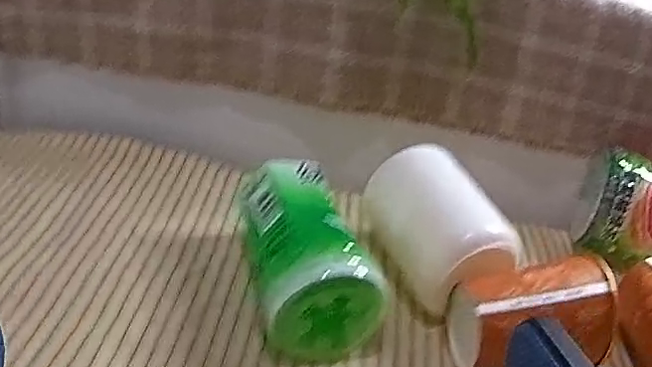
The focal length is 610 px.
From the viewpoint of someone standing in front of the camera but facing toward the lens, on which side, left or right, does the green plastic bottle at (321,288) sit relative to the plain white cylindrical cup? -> right
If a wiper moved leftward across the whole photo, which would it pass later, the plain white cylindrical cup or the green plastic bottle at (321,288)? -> the green plastic bottle
